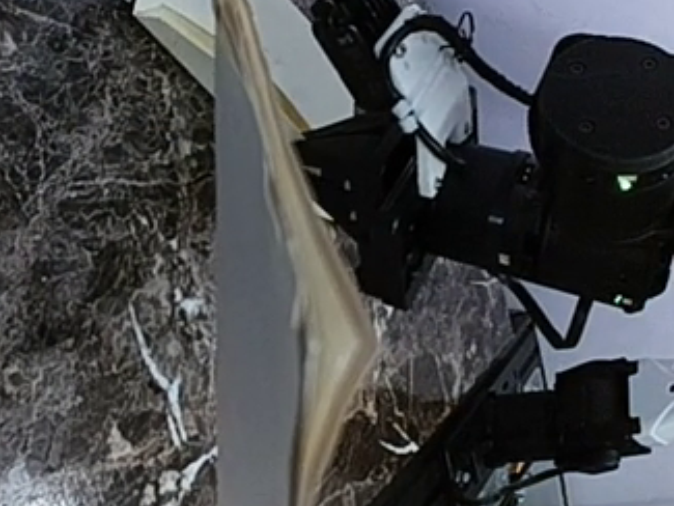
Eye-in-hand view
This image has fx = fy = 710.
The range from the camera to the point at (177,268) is 0.333 m.
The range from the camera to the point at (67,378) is 0.269 m.
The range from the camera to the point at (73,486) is 0.261 m.
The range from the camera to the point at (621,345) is 0.745 m.
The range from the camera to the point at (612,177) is 0.228 m.
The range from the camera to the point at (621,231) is 0.255 m.
